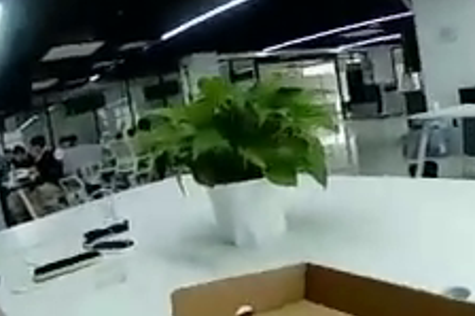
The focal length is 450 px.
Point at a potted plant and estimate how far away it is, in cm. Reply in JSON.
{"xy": [244, 143], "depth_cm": 78.5}
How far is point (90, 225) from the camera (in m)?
1.293
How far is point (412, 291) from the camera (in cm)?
36.1
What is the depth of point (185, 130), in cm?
81.0
